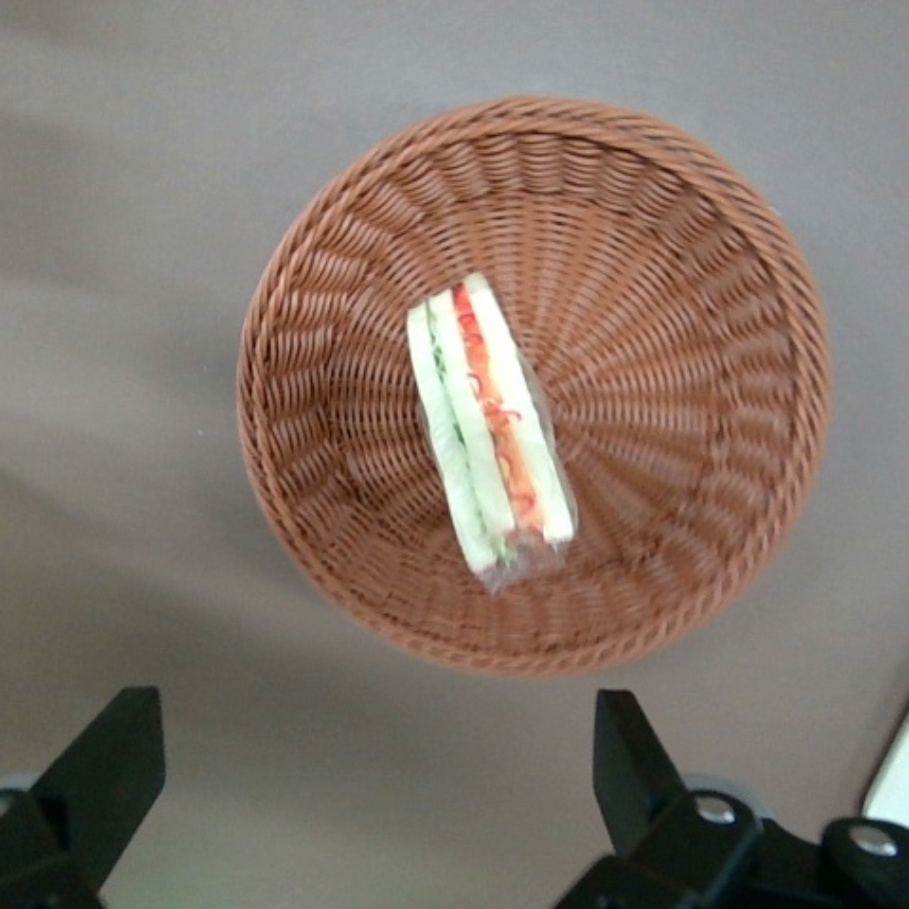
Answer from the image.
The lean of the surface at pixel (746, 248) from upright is 23°.
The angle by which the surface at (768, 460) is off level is 64°.
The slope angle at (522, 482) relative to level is 38°.
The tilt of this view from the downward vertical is 15°.
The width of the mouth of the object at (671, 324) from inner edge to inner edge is 10.7 inches.
